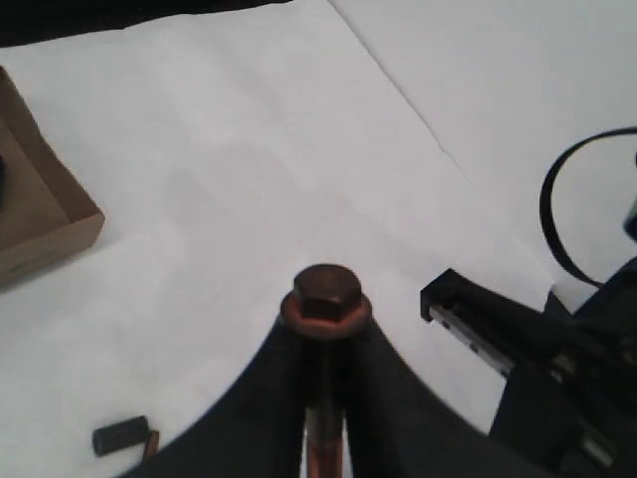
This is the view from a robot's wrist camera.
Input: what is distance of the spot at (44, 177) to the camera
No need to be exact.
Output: Approx. 38 centimetres.
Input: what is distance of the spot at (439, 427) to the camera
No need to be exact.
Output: Approx. 7 centimetres.
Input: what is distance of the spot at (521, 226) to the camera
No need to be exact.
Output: Approx. 69 centimetres.
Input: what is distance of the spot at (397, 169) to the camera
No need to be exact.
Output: Approx. 65 centimetres.
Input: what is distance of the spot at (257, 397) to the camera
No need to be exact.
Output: Approx. 8 centimetres.
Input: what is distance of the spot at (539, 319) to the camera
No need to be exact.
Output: Approx. 17 centimetres.
